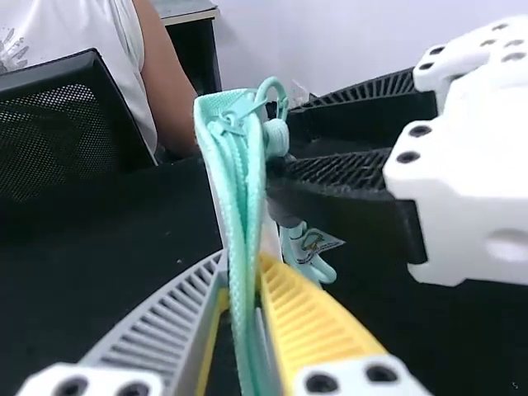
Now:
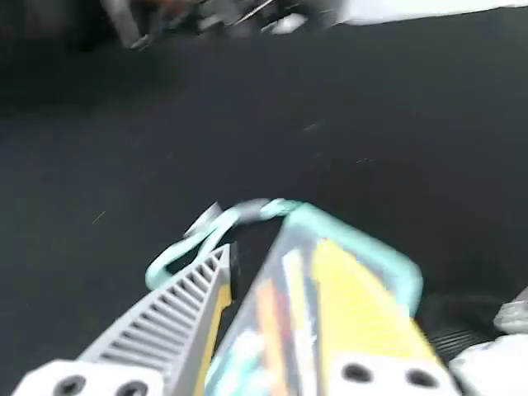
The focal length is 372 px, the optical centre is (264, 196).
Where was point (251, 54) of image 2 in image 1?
hidden
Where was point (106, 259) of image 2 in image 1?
hidden
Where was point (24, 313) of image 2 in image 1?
out of view
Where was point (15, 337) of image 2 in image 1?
out of view
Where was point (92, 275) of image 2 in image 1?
hidden
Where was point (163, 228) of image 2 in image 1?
hidden
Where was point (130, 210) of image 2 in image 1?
hidden
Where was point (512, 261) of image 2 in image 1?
out of view
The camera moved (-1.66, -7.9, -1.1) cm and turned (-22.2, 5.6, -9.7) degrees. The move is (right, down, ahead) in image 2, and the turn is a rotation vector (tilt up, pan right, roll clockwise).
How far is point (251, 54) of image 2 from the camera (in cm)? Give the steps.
Match in image 1: hidden, so can't triangulate
Depth ≈ 51.6 cm
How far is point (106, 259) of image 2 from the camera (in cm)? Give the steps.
Match in image 1: hidden, so can't triangulate
Depth ≈ 36.2 cm
